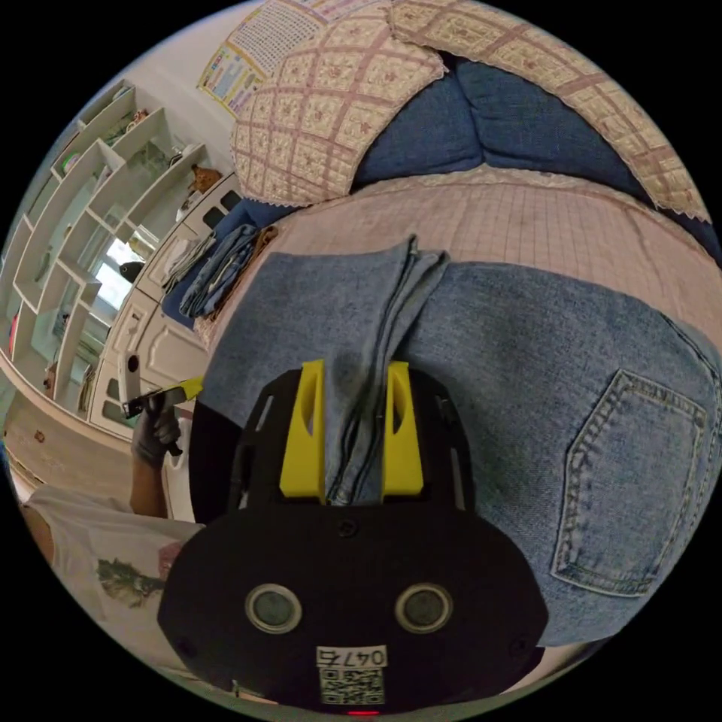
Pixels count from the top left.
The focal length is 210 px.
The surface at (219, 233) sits 0.83 m from the camera.
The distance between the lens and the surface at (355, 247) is 0.36 m.
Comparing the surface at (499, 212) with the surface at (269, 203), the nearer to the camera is the surface at (499, 212).
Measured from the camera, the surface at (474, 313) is 0.17 m away.
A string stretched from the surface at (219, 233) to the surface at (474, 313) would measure 1.26 m.
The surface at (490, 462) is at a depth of 0.12 m.
